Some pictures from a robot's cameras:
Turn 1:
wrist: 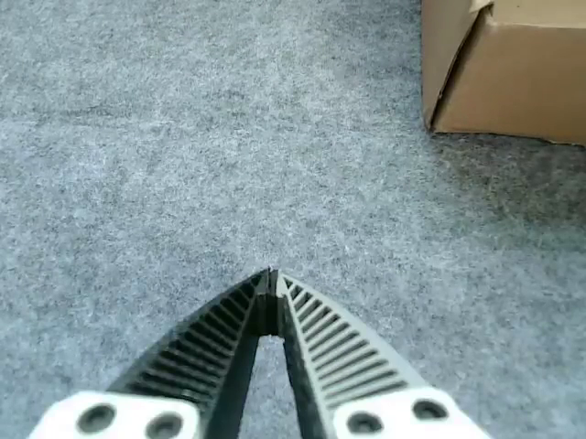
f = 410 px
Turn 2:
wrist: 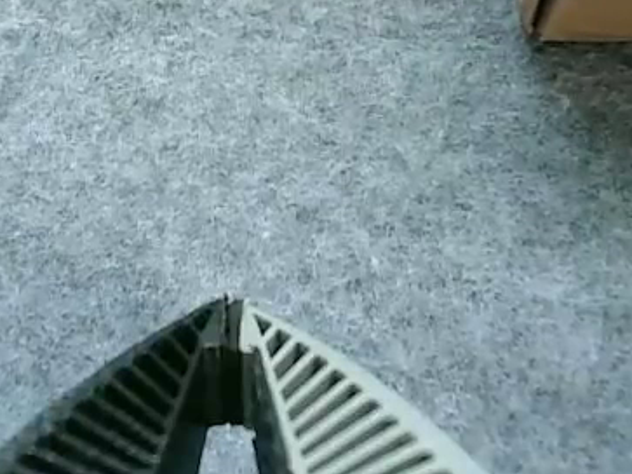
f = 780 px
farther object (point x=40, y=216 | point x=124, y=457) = Point x=40, y=216.
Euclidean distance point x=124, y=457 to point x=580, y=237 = 107 millimetres.
